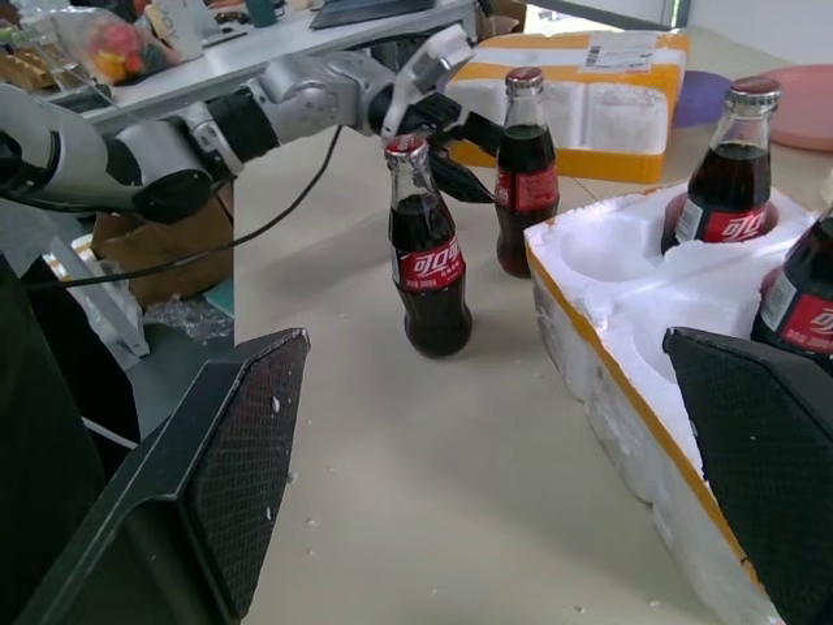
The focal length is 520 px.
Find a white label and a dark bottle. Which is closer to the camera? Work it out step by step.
White label: pixel (778, 298), depth: about 27.6 cm
Dark bottle: pixel (726, 202), depth: about 31.7 cm
Depths: 27.6 < 31.7
Closer to the camera: white label
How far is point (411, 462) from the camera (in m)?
0.352
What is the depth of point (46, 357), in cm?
27.7
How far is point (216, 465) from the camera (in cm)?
6.2
